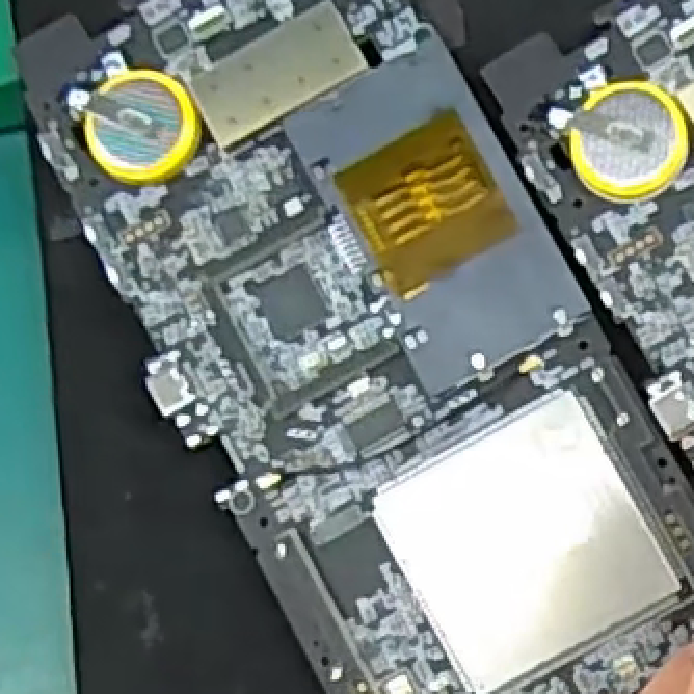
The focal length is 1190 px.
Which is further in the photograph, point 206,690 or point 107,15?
point 107,15

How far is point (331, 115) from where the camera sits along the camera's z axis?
0.22 m

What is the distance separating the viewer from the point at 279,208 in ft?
0.73

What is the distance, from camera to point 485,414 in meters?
0.21

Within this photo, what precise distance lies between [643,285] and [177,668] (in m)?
0.11

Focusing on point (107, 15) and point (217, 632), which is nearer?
point (217, 632)

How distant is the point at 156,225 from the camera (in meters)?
0.23

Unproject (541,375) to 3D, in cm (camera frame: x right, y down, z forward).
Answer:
(3.4, 0.5, 20.8)

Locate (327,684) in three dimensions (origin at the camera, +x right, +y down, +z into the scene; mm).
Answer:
(-4, 59, 204)

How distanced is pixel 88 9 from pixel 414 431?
0.322ft

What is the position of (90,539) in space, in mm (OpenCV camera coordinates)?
(-47, 36, 227)

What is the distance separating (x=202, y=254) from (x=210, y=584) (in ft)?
0.20

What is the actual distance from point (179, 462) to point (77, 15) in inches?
3.29

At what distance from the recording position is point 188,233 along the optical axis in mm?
225

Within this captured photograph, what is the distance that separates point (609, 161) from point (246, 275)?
2.67 inches

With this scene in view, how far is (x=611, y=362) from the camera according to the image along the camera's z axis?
0.677ft

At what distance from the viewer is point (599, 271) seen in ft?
0.69

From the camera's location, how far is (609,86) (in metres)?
0.21

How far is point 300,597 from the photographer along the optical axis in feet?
0.68
